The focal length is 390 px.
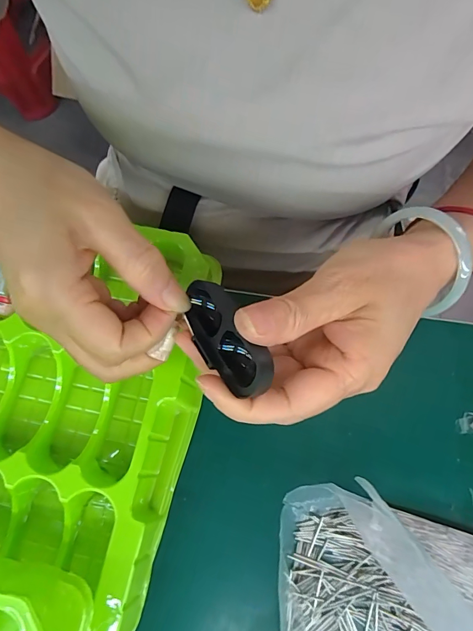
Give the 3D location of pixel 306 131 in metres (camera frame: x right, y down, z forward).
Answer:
(0.036, -0.096, 0.212)

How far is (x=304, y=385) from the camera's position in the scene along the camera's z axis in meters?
0.162

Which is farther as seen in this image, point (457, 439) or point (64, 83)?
point (64, 83)

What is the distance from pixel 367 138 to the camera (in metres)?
0.204

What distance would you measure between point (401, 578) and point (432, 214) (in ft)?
0.617

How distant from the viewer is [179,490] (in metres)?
0.217

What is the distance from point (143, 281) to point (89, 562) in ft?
0.515

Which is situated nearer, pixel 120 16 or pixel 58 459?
pixel 120 16

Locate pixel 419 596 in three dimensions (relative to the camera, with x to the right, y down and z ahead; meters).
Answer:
(0.092, 0.143, 0.189)

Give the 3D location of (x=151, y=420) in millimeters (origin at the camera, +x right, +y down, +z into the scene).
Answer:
(-46, 57, 204)

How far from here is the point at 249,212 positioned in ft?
1.038

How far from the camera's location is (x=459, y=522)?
0.207m

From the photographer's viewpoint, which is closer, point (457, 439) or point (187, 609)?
point (187, 609)

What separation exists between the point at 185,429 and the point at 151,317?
79 mm

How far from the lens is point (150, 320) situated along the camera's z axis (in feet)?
0.590

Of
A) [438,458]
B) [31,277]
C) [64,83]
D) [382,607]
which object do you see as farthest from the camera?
[64,83]

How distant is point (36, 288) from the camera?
0.152 meters

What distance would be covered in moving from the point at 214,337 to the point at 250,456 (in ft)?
0.318

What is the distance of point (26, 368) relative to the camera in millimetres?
238

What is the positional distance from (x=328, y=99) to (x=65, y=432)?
0.754ft

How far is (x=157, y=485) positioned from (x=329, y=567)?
10.3 cm

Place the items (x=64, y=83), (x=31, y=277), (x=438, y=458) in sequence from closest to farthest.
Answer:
1. (x=31, y=277)
2. (x=438, y=458)
3. (x=64, y=83)

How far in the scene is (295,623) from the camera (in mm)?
189
